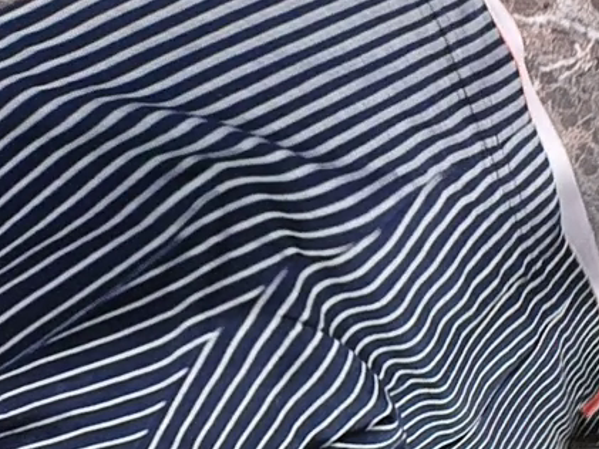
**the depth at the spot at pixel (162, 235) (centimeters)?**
13.6 cm

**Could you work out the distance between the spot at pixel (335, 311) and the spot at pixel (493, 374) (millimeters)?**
83 mm

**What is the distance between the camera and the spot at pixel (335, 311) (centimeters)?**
15.7 cm

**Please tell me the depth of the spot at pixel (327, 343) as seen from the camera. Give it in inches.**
6.1 in

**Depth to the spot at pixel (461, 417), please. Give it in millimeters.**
183 mm

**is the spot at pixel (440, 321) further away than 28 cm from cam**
no

